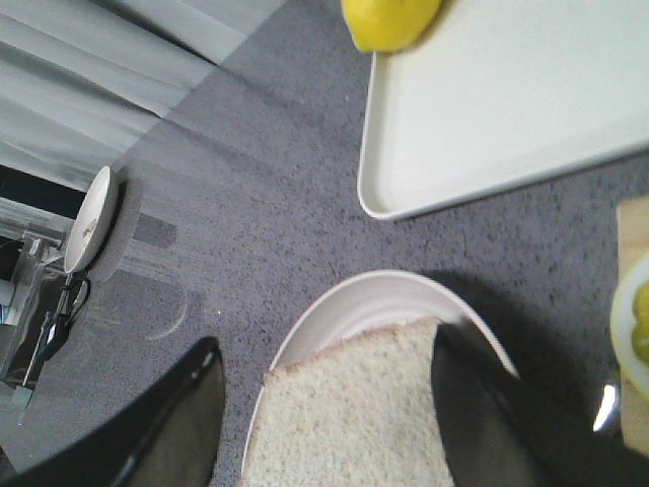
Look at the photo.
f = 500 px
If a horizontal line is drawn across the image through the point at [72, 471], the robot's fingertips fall above it.
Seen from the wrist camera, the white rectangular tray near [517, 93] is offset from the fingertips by 9.8cm right.
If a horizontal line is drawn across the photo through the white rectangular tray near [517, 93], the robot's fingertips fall below it.
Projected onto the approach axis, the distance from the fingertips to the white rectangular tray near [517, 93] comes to 17.4cm.
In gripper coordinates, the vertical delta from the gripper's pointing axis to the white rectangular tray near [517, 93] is 4.6cm up.
